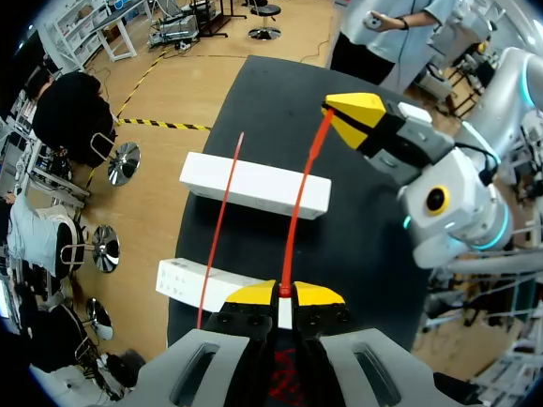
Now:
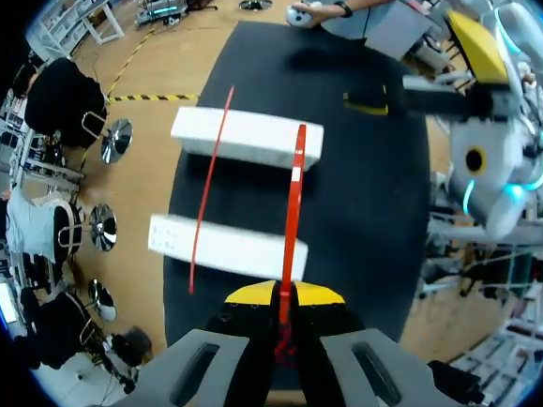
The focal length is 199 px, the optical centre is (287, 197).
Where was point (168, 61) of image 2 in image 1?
[178, 88]
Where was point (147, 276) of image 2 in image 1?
[148, 301]
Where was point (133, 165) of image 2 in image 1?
[140, 192]
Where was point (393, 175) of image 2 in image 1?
[399, 221]
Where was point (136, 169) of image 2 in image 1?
[142, 195]
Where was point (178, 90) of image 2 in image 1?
[187, 119]
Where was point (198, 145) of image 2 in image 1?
[206, 191]
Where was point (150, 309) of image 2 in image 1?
[149, 333]
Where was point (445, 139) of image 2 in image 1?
hidden
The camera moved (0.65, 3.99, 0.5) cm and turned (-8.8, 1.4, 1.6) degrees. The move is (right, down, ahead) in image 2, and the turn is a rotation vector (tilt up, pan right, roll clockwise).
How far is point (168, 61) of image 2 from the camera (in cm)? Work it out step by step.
Same point in image 1: (178, 88)
Lens distortion: too large to triangulate
Depth by eye ≈ 121.1 cm
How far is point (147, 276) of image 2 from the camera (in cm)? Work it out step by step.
Same point in image 1: (148, 301)
Lens distortion: too large to triangulate
Depth by eye ≈ 104.5 cm
